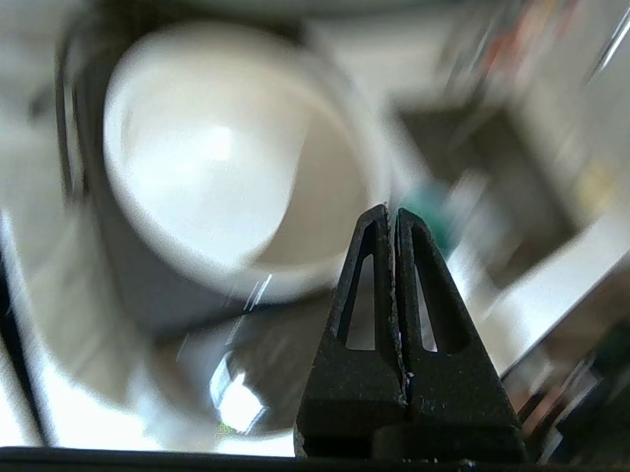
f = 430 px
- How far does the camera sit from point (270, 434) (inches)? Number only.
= 10.0
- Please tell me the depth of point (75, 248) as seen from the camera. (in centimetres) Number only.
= 41.2
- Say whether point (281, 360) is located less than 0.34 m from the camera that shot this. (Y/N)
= Y
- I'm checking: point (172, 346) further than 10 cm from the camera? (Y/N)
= Y
